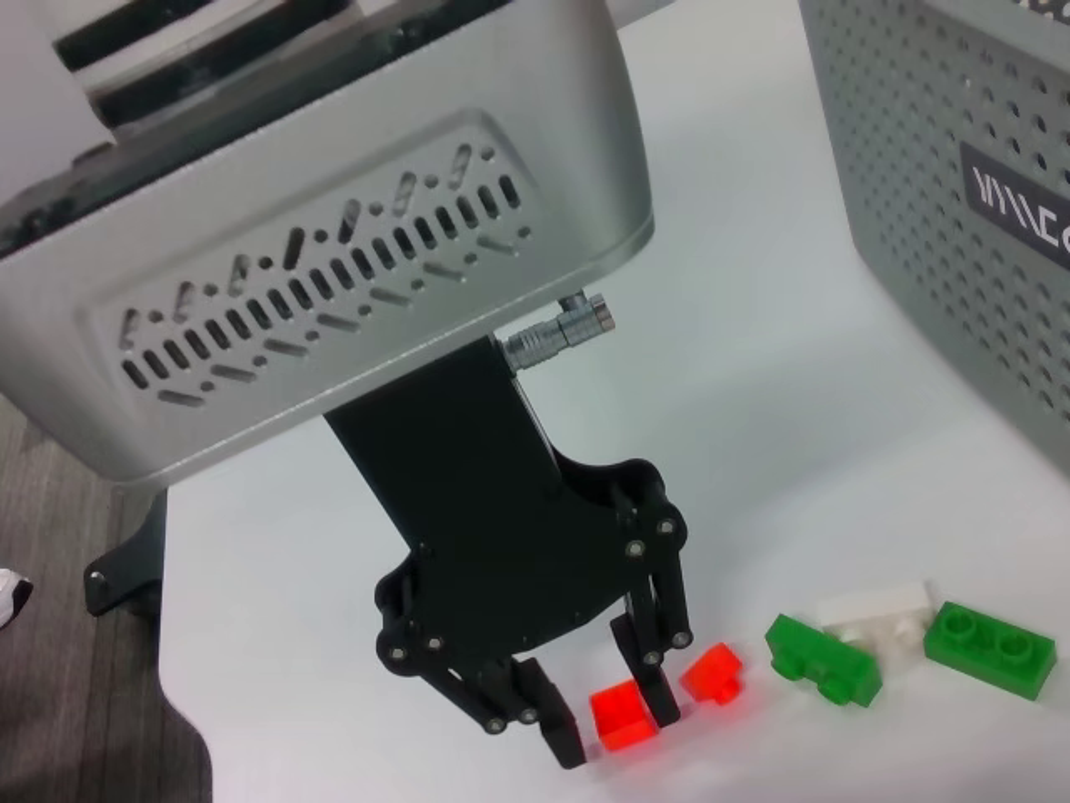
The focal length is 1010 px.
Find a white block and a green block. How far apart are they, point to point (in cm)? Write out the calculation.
White block: at (873, 611), depth ≈ 30.0 cm
Green block: at (823, 658), depth ≈ 29.6 cm
Offset in the image plane ≈ 2.0 cm
Depth offset = 30.0 − 29.6 = 0.4 cm
Straight-line distance = √(offset in the image plane² + depth offset²) = √(2.0² + 0.4²) = 2.0 cm
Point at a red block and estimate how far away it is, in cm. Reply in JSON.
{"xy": [622, 718], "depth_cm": 30.5}
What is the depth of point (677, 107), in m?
0.580
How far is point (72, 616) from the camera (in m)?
1.677
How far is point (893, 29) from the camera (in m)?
0.283
